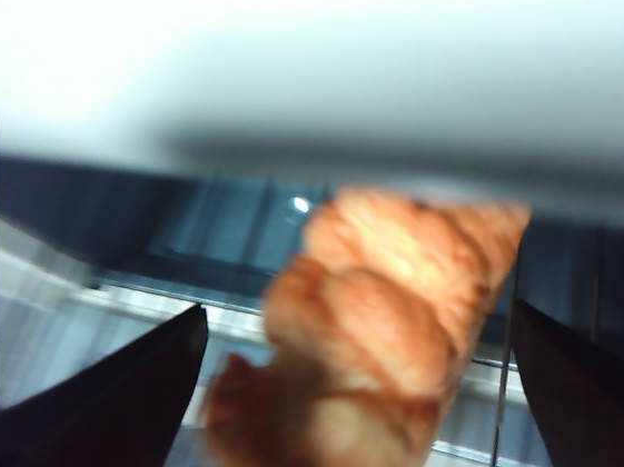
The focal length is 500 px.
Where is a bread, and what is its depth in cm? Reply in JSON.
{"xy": [377, 311], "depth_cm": 12.0}
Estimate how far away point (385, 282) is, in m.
0.124
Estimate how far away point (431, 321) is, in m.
0.122
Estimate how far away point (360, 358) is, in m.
0.118
